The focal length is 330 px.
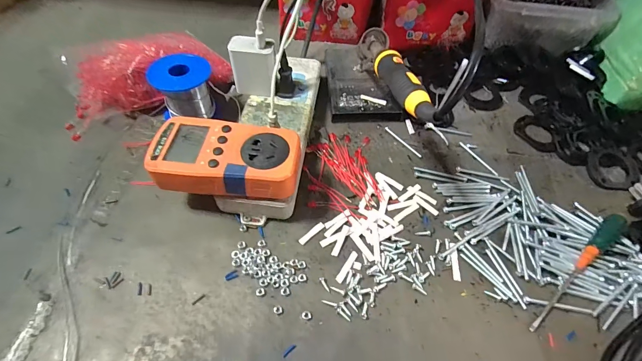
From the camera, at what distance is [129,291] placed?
277 mm

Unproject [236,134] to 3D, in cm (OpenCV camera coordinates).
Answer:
(-7.6, -4.1, 29.7)

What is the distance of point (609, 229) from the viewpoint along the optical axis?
30.5 centimetres

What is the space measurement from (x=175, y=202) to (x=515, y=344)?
1.082 ft

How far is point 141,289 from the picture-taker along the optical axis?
10.92 inches

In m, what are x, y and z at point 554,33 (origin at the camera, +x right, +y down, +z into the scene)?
(0.333, -0.210, 0.472)

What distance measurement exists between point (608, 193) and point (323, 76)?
361mm

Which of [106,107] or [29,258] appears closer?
[29,258]

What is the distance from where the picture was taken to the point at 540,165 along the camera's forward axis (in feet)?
1.25

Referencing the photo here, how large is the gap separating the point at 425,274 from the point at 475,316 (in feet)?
0.17

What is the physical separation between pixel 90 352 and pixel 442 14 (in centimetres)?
54.4

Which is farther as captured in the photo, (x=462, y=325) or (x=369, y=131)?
(x=369, y=131)

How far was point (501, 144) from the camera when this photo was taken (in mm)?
401

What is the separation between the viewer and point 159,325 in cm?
26.1

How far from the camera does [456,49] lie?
0.49 meters

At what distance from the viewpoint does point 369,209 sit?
1.084 feet

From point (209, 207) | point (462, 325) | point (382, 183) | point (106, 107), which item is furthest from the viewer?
point (106, 107)

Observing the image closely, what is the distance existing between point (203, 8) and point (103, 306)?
51.8 centimetres

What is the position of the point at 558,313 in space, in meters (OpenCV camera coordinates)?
(0.204, 0.114, 0.280)

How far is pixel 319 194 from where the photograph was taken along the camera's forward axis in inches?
13.41

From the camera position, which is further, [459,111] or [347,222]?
[459,111]

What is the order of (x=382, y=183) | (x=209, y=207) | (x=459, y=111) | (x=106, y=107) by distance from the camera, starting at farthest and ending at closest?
(x=459, y=111) > (x=106, y=107) > (x=382, y=183) > (x=209, y=207)

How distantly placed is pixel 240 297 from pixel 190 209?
10.4 centimetres
